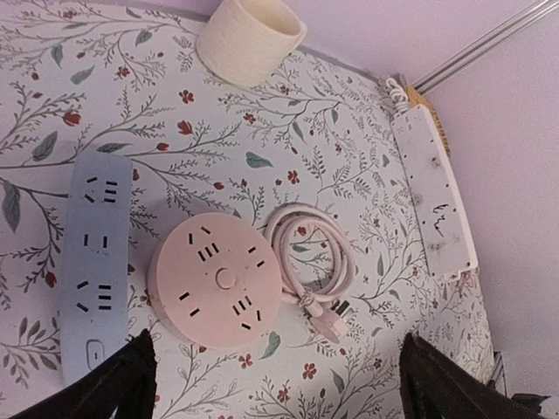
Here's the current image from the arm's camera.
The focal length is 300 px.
**Question:** What's farther from the viewpoint: the spot at (405, 365) or the spot at (389, 165)? Format: JSON
**Answer:** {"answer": "spot at (389, 165)"}

**Question:** which one is more distant the spot at (519, 294) or the spot at (100, 182)
Format: JSON
**Answer:** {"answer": "spot at (519, 294)"}

**Question:** Using depth, how far is the spot at (320, 169) from the spot at (100, 182), in centimeters? Format: JSON
**Answer:** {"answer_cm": 24.9}

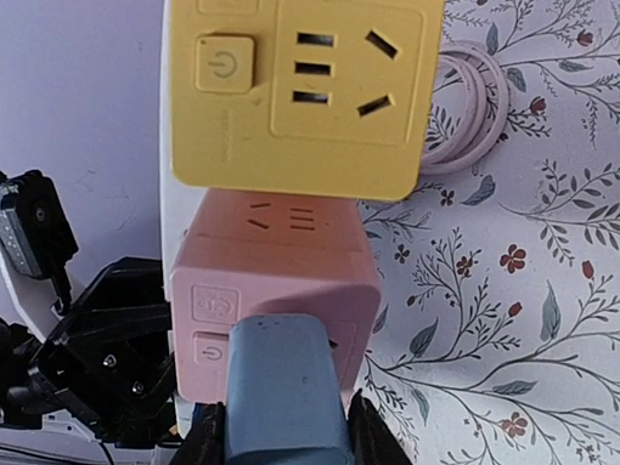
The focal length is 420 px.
**Question:** What's farther from the viewpoint: the spot at (351, 368) or the spot at (378, 173)? Format: JSON
**Answer:** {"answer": "spot at (351, 368)"}

**Question:** which one is more distant the spot at (221, 247) or the spot at (405, 156)
Format: JSON
**Answer:** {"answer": "spot at (221, 247)"}

**Question:** Using depth, how far is the spot at (71, 102) from the spot at (405, 156), in centimeters? Format: JSON
**Answer:** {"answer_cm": 69.6}

